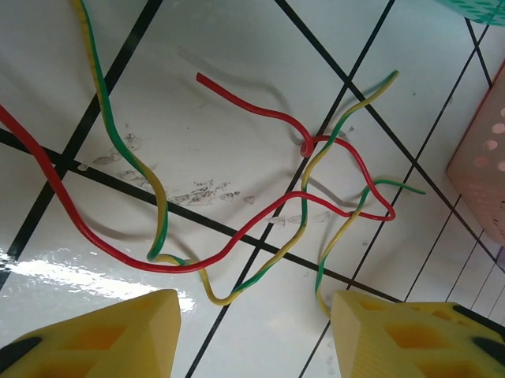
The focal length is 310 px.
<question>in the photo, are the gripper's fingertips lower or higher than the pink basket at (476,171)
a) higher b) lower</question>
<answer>b</answer>
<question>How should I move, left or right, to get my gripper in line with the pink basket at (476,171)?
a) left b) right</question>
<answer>b</answer>
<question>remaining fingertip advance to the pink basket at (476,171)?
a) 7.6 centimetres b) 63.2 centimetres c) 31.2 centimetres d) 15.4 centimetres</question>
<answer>d</answer>
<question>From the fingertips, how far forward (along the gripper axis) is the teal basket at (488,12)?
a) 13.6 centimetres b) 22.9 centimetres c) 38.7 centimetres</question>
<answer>a</answer>
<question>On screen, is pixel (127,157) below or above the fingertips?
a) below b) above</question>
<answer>b</answer>
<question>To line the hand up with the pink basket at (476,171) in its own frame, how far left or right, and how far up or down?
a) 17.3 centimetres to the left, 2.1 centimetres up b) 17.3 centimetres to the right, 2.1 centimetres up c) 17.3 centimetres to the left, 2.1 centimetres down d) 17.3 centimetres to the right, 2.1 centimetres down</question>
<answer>d</answer>
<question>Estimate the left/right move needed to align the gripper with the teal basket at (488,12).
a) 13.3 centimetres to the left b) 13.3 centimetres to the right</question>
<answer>b</answer>
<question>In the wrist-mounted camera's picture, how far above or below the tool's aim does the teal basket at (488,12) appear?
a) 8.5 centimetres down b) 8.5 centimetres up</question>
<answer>b</answer>
